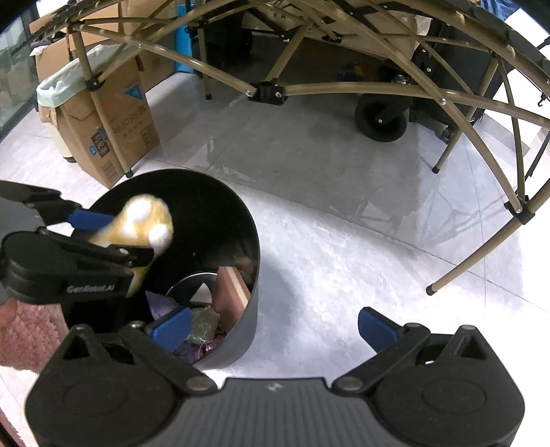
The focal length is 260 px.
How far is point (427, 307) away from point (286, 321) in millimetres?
319

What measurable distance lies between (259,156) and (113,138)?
391mm

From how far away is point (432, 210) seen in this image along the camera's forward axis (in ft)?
2.023

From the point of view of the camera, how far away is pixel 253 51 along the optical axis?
1038mm

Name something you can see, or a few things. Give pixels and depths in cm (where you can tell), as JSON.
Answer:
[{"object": "glossy grey floor", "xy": [326, 192], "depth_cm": 61.5}, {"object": "wheeled black cart", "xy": [381, 117], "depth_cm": 63.6}, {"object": "lined waste bin", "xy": [55, 103]}, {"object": "pink-brown block", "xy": [230, 292], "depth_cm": 39.8}, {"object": "pink rug", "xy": [28, 336]}]

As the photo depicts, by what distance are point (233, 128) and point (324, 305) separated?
0.577 metres

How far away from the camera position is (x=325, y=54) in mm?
1001

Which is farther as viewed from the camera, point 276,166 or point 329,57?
point 329,57

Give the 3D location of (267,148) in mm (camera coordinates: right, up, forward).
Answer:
(-27, 280, 679)

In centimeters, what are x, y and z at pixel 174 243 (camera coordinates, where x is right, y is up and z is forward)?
(-16.4, 0.8, 38.7)

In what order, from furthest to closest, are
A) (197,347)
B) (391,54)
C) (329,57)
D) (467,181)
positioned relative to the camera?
1. (329,57)
2. (467,181)
3. (197,347)
4. (391,54)

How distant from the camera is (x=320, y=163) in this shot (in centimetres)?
66.1

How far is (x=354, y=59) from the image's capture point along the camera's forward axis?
95.8 cm

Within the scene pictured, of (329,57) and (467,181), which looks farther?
(329,57)

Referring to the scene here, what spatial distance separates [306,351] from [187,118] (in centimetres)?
78.4

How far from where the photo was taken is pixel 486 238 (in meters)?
0.589

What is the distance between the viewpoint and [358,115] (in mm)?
680

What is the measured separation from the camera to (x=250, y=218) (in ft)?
0.773
